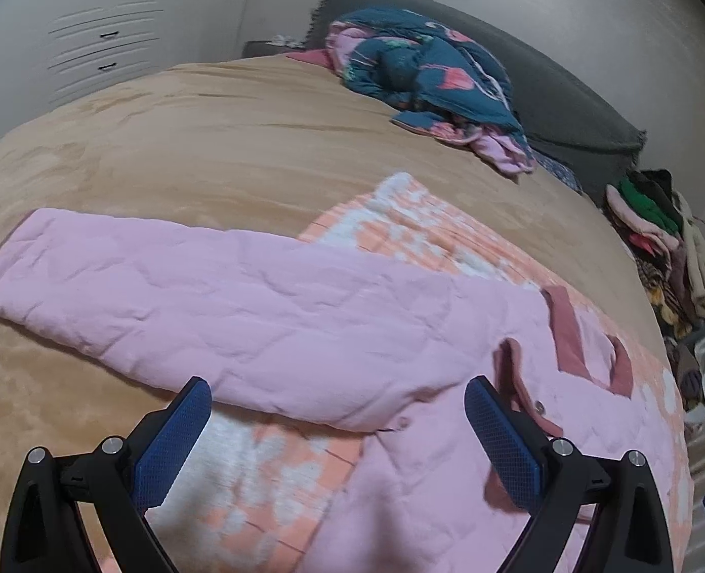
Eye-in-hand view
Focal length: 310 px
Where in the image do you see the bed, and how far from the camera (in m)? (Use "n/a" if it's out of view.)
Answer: (185,140), 0.44 m
